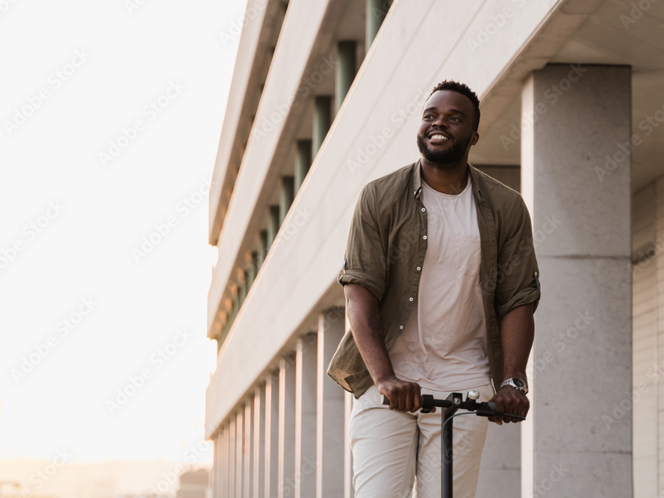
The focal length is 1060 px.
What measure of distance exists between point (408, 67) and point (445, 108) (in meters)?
7.70

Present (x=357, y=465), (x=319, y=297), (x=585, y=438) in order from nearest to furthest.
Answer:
(x=357, y=465) < (x=585, y=438) < (x=319, y=297)

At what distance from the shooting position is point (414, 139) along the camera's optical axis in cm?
1088

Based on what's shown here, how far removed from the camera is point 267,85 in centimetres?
2409

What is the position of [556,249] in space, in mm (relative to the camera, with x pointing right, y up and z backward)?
(1612, 0, -7623)

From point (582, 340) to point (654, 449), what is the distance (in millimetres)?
6185

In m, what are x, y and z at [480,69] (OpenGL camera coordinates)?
(1.22, 1.47, -8.71)

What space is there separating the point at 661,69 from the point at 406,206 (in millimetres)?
4712

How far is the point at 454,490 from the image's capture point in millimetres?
3863

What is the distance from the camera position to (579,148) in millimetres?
7720

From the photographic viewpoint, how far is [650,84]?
870 centimetres

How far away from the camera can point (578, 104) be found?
7.79 m

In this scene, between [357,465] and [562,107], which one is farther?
[562,107]

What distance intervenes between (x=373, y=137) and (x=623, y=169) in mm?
5730

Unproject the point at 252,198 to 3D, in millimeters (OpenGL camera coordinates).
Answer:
(-2030, 1290, -26966)

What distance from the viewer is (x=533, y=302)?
13.1ft

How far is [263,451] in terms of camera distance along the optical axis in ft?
89.6

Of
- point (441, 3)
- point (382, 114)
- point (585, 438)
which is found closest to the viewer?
point (585, 438)

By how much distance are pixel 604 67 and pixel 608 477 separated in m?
2.98

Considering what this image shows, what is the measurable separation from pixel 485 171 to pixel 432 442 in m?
7.16

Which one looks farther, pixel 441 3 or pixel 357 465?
pixel 441 3

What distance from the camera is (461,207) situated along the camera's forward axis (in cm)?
406

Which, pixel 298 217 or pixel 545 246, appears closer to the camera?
pixel 545 246
